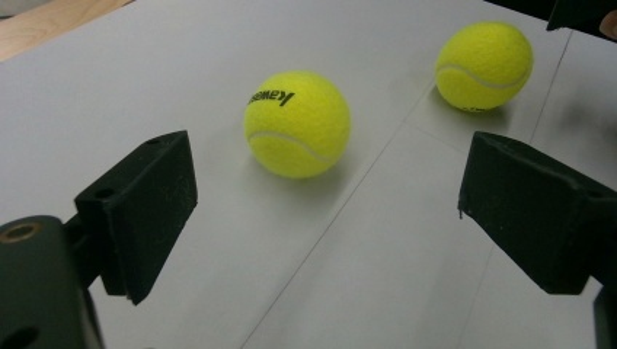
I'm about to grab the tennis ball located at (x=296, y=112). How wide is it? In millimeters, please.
I'd put it at 61 mm.
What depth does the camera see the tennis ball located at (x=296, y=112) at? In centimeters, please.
16.9 cm from the camera.
